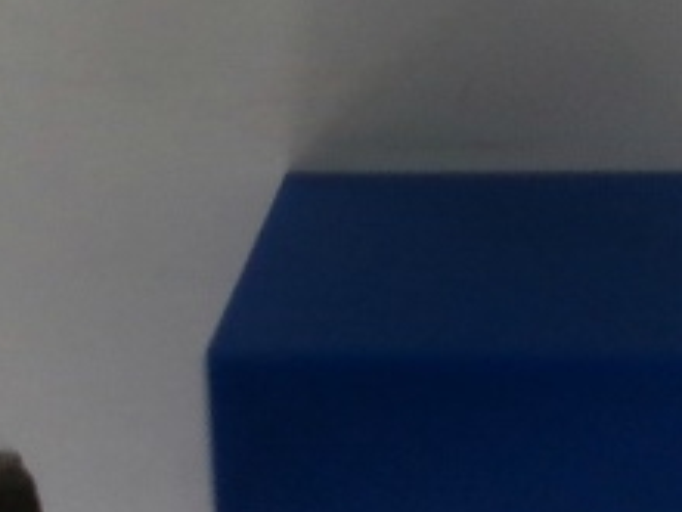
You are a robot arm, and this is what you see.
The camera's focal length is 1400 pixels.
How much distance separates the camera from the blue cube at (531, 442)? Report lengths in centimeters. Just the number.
11.7
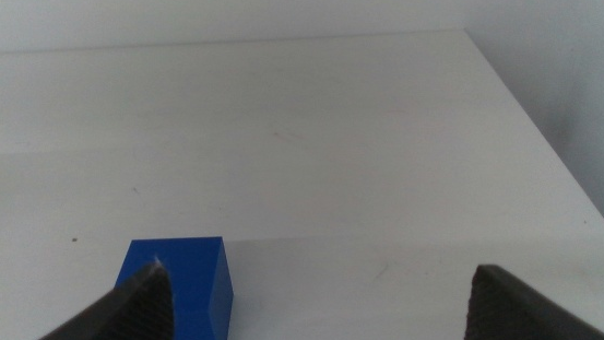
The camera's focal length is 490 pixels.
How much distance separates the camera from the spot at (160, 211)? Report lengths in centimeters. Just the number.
38.1
